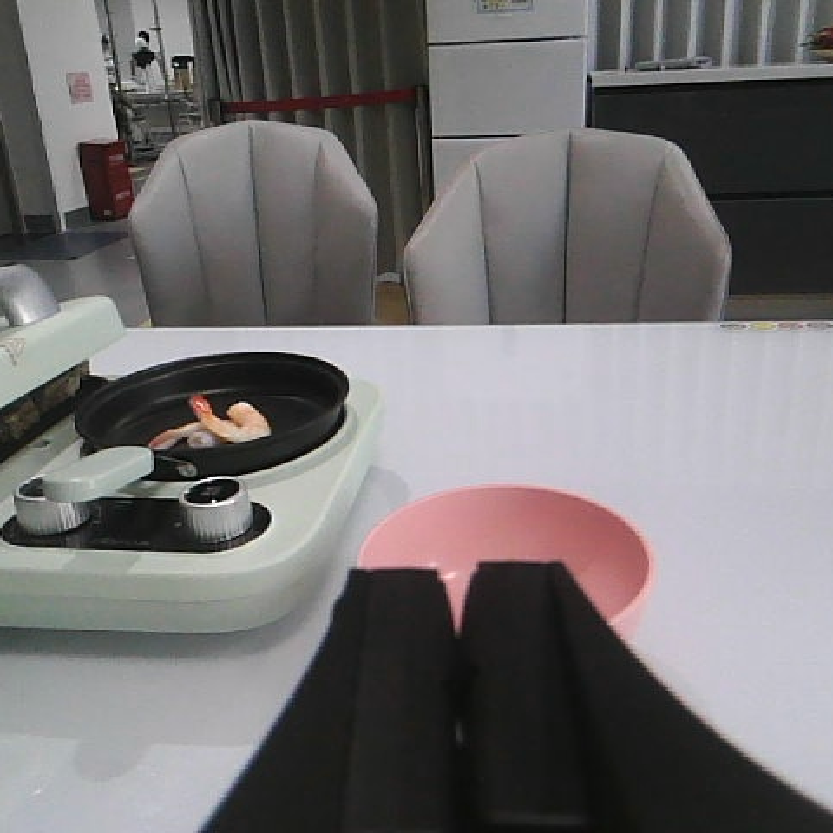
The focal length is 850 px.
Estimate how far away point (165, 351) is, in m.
0.875
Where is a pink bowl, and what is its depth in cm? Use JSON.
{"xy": [507, 542], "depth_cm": 44.9}
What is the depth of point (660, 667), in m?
0.401
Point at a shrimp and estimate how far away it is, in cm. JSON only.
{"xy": [228, 420], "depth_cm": 52.6}
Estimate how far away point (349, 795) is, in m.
0.071
